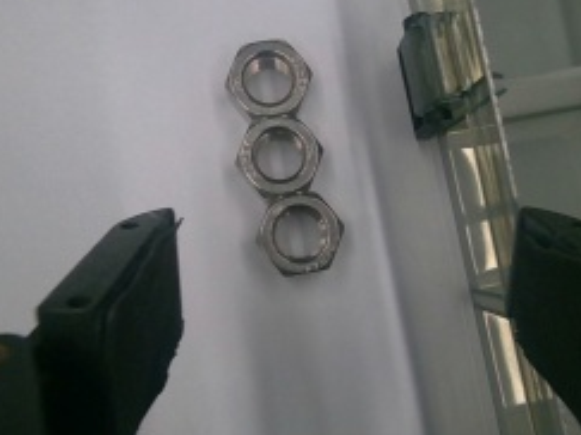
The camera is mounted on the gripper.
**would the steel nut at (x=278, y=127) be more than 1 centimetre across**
Yes.

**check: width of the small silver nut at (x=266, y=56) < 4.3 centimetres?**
Yes.

